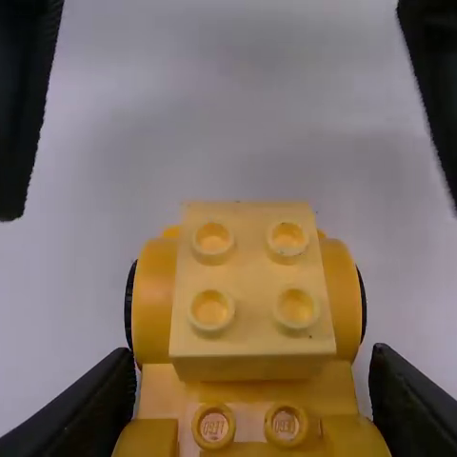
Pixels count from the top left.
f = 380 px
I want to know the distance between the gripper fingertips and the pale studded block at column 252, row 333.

2.7 cm

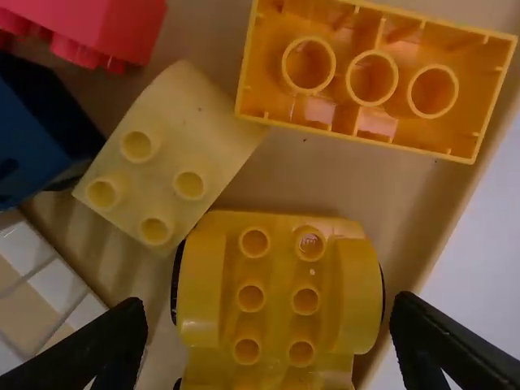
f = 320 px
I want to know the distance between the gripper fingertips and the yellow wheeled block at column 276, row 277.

1.2 cm

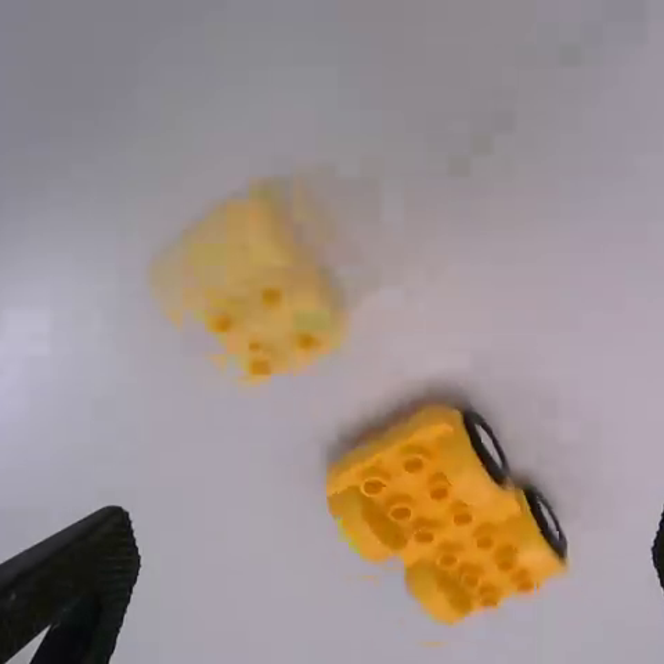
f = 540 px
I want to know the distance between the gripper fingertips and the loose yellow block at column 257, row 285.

8.5 cm

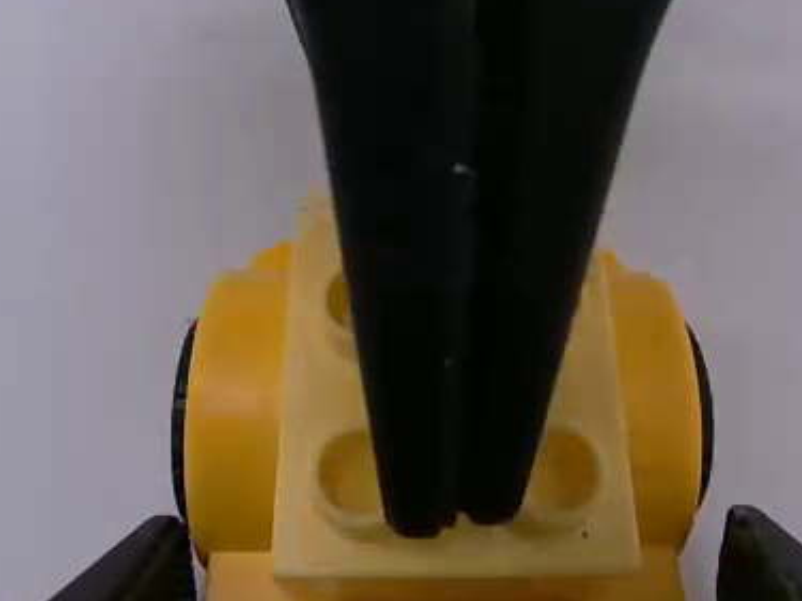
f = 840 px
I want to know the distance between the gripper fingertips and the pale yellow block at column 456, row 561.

2.5 cm

